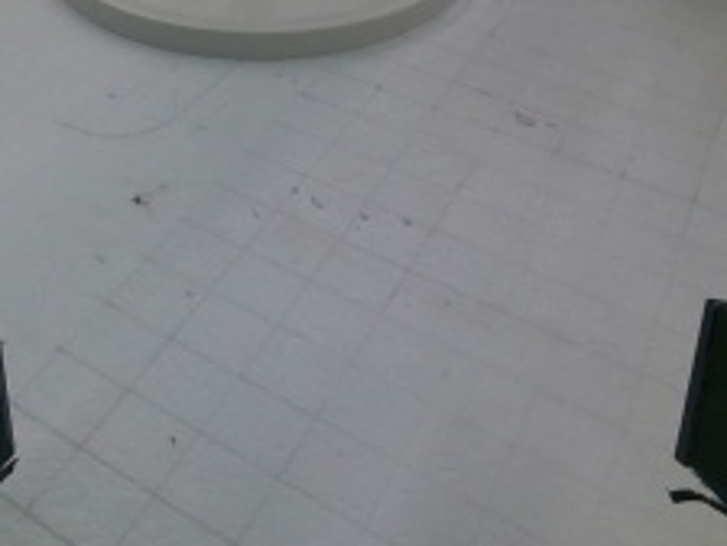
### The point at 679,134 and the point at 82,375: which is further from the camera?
the point at 679,134

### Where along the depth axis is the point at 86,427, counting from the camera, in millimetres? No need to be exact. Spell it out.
one hundred seventy-three millimetres

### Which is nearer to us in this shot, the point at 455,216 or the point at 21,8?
the point at 455,216

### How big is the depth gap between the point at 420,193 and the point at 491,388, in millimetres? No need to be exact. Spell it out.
forty-eight millimetres

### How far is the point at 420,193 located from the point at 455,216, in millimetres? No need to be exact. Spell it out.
fifteen millimetres

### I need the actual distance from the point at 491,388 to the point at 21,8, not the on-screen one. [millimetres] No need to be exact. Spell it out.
two hundred fifty-nine millimetres

